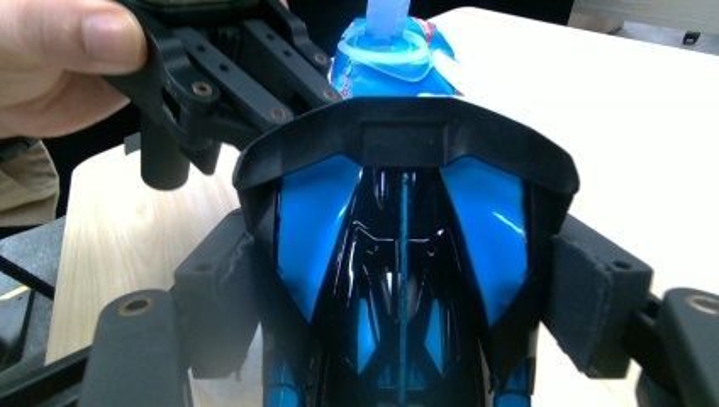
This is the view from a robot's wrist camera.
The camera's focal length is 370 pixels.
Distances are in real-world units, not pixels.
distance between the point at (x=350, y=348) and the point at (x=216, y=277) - 0.034 m
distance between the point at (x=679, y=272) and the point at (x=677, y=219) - 0.042 m
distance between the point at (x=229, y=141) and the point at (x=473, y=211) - 0.080 m
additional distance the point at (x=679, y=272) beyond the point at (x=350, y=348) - 0.123 m
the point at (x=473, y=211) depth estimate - 0.069 m
